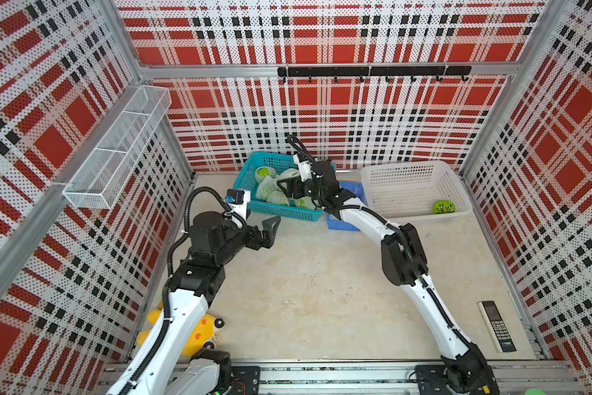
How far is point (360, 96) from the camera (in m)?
1.02
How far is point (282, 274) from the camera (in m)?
0.95
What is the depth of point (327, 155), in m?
1.24
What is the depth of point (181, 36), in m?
0.85
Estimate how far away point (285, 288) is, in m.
0.91
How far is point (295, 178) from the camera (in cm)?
92.4
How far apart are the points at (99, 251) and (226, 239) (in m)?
0.39
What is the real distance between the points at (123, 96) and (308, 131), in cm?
60.4
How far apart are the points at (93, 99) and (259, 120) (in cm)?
50.0
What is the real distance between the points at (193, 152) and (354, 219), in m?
0.78
